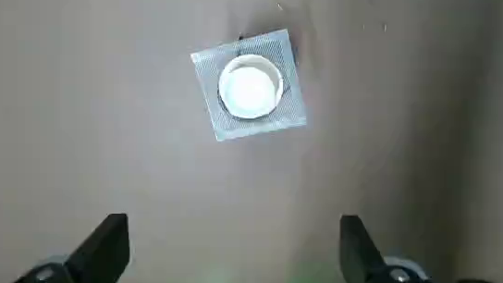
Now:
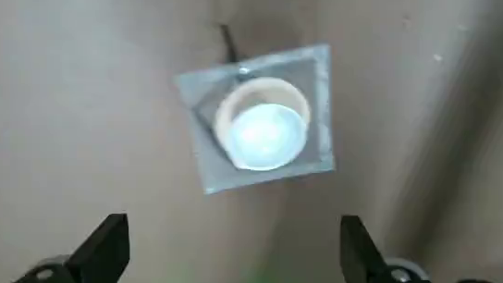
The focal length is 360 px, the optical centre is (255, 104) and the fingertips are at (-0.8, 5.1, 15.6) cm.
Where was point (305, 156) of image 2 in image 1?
[282, 111]
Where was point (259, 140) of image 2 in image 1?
[244, 95]
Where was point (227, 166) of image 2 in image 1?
[228, 118]
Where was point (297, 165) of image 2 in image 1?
[276, 118]
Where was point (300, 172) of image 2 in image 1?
[280, 125]
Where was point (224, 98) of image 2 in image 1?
[221, 68]
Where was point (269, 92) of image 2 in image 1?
[251, 63]
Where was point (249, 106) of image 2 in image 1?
[236, 72]
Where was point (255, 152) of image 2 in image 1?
[242, 105]
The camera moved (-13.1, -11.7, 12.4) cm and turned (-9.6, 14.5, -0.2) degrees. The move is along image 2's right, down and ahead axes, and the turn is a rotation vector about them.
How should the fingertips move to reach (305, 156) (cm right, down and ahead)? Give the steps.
In image 1: (282, 111)
Lens distortion: small
Without the rotation = (282, 111) rotated by (9.6, -14.5, 0.2) degrees = (190, 50)
Shift in x = 190 - 305 = -115 px
Pixels from centre = 190 - 255 = -65 px
Depth = (focal length * move right - pixels from centre * move ahead) / shift = (360 * (-13.1) - (-65) * 12.4) / (-115) = (-4716 - (-806)) / (-115) = -3910 / (-115) = 34.0 cm
Right of the camera = (x - centre x) * depth / focal length = (305 - 255) * 34.0 / 360 = 4.7 cm
Down from the camera = (y - centre y) * depth / focal length = (156 - 104) * 34.0 / 360 = 4.9 cm
From the fingertips = (right, down, depth) - fingertips = (4.7, 4.9, 34.0) - (-0.8, 5.1, 15.6) = (5.5, -0.2, 18.4) cm
Would closing now pinch that exact spot? no
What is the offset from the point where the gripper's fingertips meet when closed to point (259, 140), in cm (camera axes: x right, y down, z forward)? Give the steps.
In image 1: (244, 95)
Lens distortion: small
Without the rotation = (244, 95) rotated by (9.6, -14.5, 0.2) degrees = (149, 32)
Shift in x = 149 - 259 = -110 px
Pixels from centre = 149 - 255 = -106 px
Depth = (focal length * move right - pixels from centre * move ahead) / shift = (360 * (-13.1) - (-106) * 12.4) / (-110) = (-4716 - (-1314.4)) / (-110) = -3401.6 / (-110) = 30.9 cm
Right of the camera = (x - centre x) * depth / focal length = (259 - 255) * 30.9 / 360 = 0.3 cm
Down from the camera = (y - centre y) * depth / focal length = (140 - 104) * 30.9 / 360 = 3.1 cm
From the fingertips = (right, down, depth) - fingertips = (0.3, 3.1, 30.9) - (-0.8, 5.1, 15.6) = (1.1, -2.0, 15.3) cm
Would closing now pinch that exact spot? no
